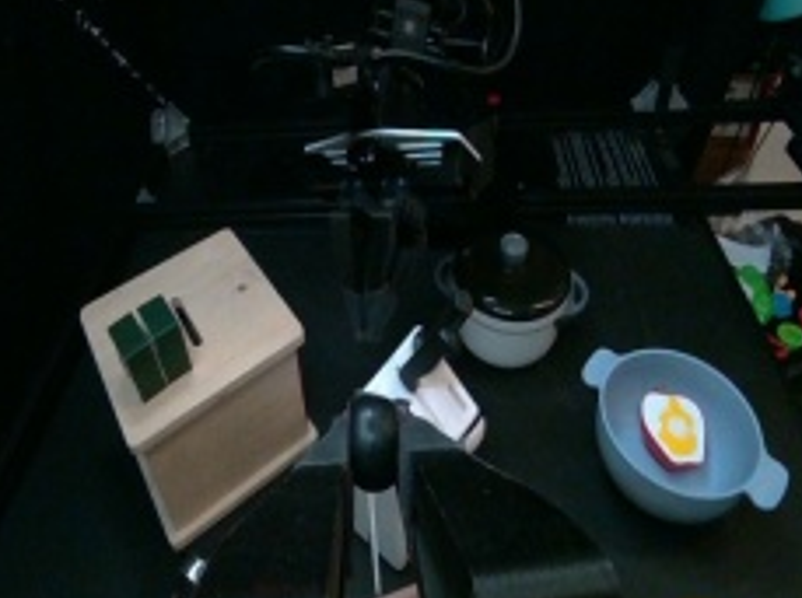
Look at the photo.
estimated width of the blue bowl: 121 mm
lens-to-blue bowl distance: 470 mm
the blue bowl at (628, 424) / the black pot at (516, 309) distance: 121 mm
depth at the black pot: 500 mm
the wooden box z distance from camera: 416 mm
